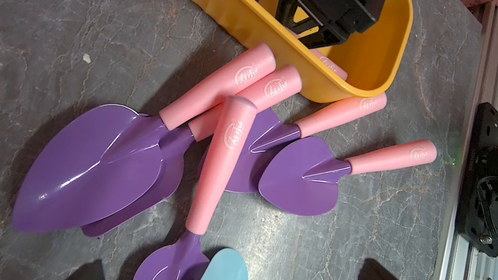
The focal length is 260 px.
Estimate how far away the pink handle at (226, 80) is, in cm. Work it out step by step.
Physical span: about 10.1 cm
Endpoints: (162, 120), (272, 53)
Apparent span = sqrt((272 - 162)^2 + (120 - 53)^2) = 129 px
Distance from the camera = focal length * physical span / apparent span = 260 * 10.1 / 129 = 20.4 cm
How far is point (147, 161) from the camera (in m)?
0.213
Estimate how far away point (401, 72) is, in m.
0.355
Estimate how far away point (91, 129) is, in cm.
19.0
